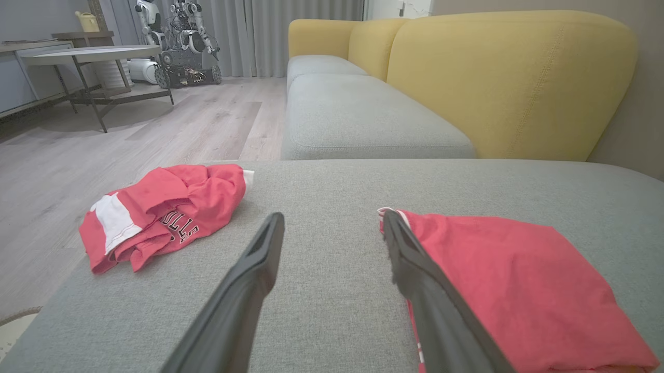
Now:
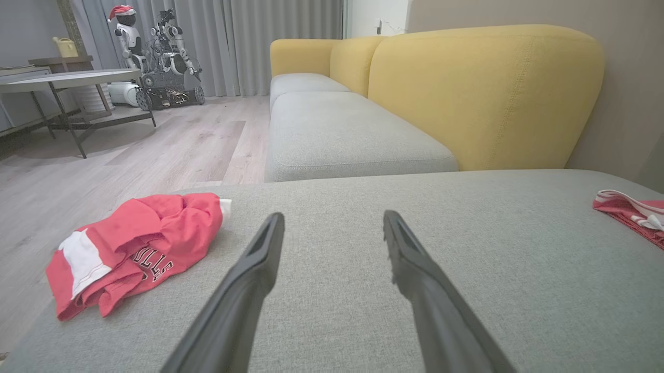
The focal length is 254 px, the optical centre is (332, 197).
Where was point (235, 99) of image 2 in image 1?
[251, 80]
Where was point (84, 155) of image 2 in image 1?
[105, 130]
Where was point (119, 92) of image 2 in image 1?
[138, 69]
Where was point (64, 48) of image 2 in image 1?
[86, 23]
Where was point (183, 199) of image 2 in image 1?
[208, 169]
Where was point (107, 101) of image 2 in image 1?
[127, 77]
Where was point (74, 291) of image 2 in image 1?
[107, 247]
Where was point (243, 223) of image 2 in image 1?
[263, 195]
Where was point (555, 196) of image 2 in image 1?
[574, 187]
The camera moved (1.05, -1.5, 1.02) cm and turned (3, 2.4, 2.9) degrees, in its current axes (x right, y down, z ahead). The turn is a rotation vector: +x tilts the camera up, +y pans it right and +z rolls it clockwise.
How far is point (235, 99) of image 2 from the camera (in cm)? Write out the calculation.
In image 1: (251, 80)
Lens distortion: small
Corrected for the turn = (251, 80) rotated by (-3, -2.4, -2.9) degrees = (236, 99)
Shift in x = 236 − 235 = 1 px, too small to triangulate
Estimated depth ≈ 323.3 cm
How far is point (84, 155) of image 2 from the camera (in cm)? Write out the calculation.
In image 1: (105, 130)
Lens distortion: too large to triangulate
Estimated depth ≈ 152.3 cm
